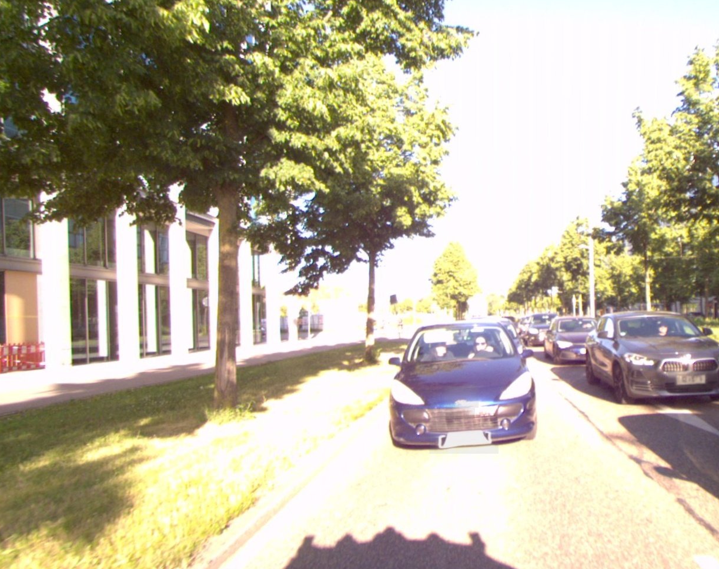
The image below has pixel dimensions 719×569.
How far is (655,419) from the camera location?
7080mm

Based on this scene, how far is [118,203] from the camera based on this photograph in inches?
361

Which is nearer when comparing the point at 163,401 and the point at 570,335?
the point at 163,401

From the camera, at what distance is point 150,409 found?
36.1 feet

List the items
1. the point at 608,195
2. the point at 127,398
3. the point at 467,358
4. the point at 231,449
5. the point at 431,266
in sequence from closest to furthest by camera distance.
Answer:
the point at 231,449
the point at 467,358
the point at 127,398
the point at 608,195
the point at 431,266

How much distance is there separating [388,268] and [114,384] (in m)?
8.47

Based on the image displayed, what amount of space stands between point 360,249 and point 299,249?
2118mm

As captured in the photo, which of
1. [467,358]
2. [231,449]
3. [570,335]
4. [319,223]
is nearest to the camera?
[231,449]

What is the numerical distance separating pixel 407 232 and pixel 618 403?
32.6 feet

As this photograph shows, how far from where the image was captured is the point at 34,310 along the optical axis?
2290 centimetres

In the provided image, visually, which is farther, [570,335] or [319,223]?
[319,223]

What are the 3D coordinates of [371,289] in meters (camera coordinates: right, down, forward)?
(0.61, 0.20, 18.42)

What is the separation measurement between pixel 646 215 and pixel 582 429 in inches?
803

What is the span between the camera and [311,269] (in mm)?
17815

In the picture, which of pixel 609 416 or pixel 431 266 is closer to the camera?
pixel 609 416

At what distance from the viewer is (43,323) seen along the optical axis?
84.0 feet

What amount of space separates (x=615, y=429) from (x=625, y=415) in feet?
3.70

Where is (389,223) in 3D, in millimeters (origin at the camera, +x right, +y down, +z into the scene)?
(1194, -1984, 18144)

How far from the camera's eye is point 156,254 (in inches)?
1305

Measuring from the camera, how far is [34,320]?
2287 centimetres

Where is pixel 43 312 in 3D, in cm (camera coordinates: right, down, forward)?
(-1232, 127, 2555)

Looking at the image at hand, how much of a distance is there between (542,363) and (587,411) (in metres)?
8.55

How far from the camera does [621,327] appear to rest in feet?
30.0
